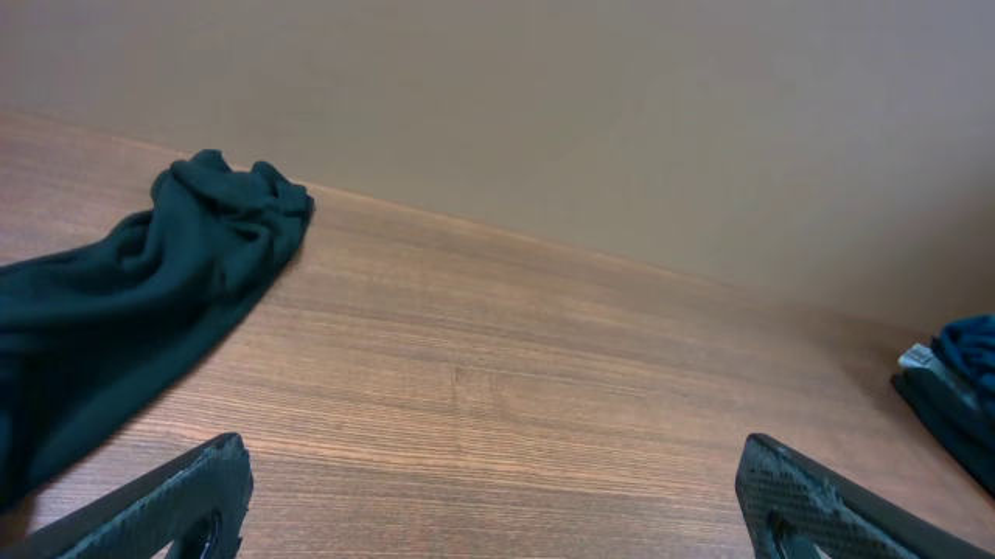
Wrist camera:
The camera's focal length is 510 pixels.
In a straight line, how far is the black garment near (118, 308) from the fingertips (millimetres)? Leave out the unit.

275

